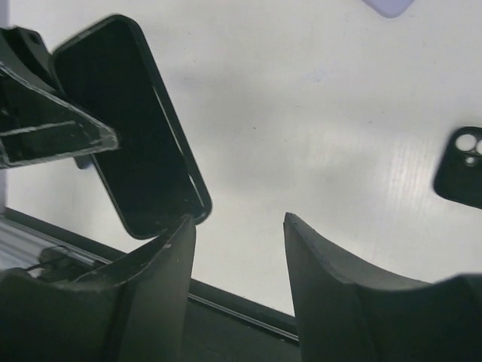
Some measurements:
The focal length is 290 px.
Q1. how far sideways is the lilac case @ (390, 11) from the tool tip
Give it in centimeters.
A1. 15.6 centimeters to the right

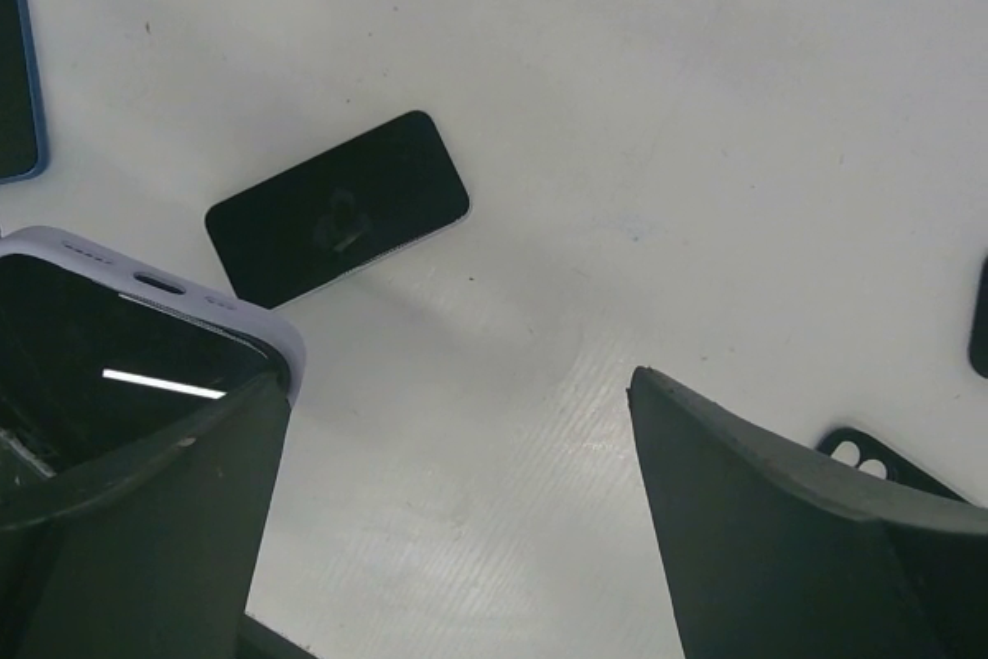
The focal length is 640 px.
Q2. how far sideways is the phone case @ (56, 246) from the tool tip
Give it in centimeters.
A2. 8.9 centimeters to the left

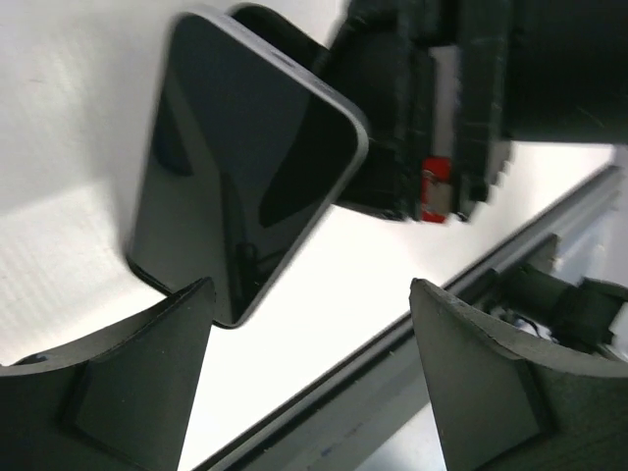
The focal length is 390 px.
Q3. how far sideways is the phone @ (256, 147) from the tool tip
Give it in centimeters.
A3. 2.1 centimeters to the left

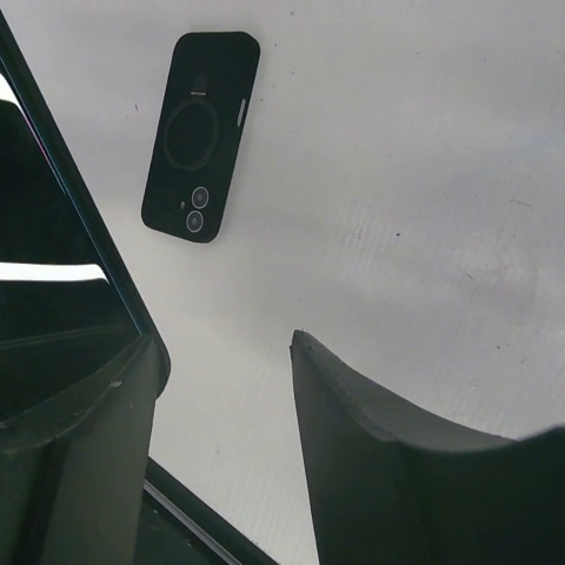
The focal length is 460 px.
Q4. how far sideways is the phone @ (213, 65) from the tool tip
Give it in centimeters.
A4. 1.0 centimeters to the left

